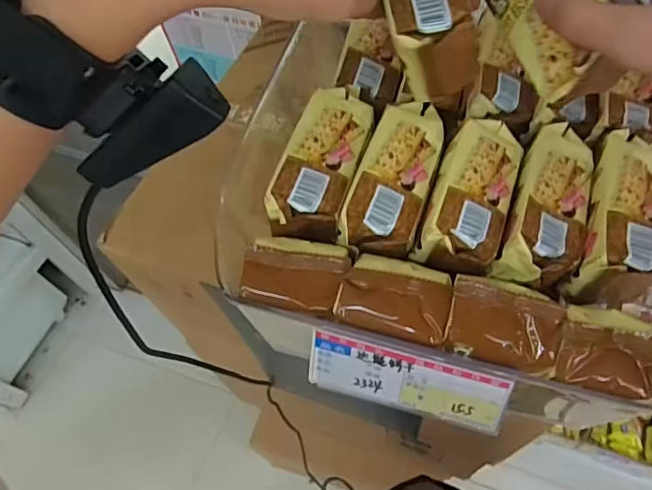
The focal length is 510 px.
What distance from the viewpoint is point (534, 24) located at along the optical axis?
0.863 ft

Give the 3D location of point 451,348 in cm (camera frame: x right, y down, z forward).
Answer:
(6.5, 5.2, 26.1)

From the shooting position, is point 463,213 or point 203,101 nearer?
point 203,101

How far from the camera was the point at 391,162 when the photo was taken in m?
0.295

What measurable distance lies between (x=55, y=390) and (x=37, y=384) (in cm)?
5.8

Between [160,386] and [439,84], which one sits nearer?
[439,84]

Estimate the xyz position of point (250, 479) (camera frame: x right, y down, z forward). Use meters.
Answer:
(-0.213, 0.685, 1.593)

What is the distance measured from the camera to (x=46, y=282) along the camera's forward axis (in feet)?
5.446

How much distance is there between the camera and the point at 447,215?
0.277 m

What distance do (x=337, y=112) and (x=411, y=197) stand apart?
7.4 cm

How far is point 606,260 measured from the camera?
0.258 meters

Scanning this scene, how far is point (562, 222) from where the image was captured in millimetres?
280

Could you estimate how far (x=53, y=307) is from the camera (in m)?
1.720

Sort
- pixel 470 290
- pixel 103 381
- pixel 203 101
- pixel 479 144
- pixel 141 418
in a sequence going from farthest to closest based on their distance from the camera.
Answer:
pixel 103 381
pixel 141 418
pixel 479 144
pixel 470 290
pixel 203 101

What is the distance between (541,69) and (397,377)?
18.4cm

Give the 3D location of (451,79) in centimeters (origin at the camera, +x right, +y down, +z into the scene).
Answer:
(7.0, -9.1, 27.3)

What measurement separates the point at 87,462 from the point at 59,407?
0.265m

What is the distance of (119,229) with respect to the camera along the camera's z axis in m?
0.457

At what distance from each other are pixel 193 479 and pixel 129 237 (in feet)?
4.334

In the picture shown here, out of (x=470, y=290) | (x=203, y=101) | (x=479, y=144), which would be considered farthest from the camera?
(x=479, y=144)

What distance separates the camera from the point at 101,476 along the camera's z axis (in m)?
1.604

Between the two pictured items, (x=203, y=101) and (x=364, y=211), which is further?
(x=364, y=211)

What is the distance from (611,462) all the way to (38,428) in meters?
1.613
